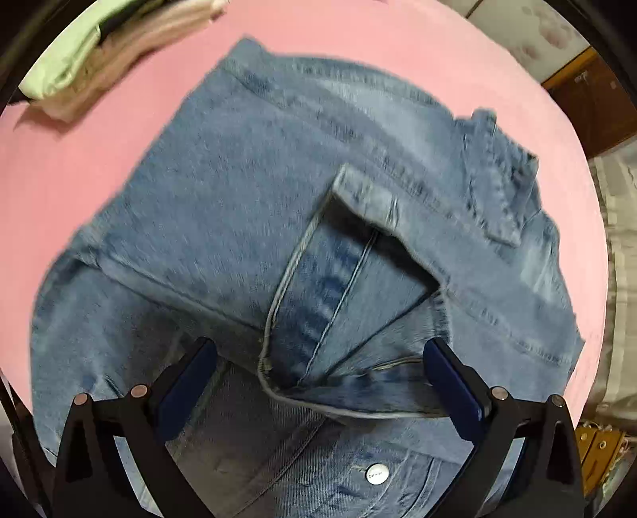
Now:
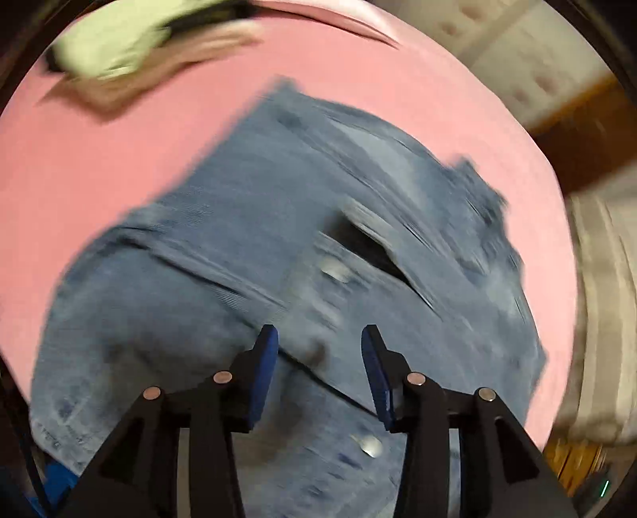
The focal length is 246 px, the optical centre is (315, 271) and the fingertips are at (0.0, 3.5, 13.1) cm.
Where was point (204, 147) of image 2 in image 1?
[155, 137]
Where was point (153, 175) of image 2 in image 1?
[107, 180]
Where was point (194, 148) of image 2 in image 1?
[147, 140]
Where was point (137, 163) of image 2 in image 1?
[89, 170]
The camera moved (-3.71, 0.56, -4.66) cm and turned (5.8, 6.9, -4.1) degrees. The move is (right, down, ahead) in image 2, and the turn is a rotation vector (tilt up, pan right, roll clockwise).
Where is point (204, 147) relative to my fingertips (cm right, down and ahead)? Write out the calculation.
Match in image 1: (155, 137)
Lens distortion: too large to triangulate
Estimated depth: about 18.1 cm
Right of the camera: about -9.8 cm
Down from the camera: about -10.9 cm
Offset = (right, down, depth) - fingertips = (-9.8, -10.9, 18.1) - (0.0, 3.5, 13.1) = (-9.8, -14.4, 5.0) cm
Between the fingers? no
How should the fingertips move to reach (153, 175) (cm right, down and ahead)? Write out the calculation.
Match in image 1: (107, 180)
Lens distortion: too large to triangulate
Estimated depth: about 16.0 cm
Right of the camera: about -13.5 cm
Down from the camera: about -8.0 cm
Offset = (right, down, depth) - fingertips = (-13.5, -8.0, 16.0) - (0.0, 3.5, 13.1) = (-13.5, -11.5, 2.9) cm
Between the fingers? no
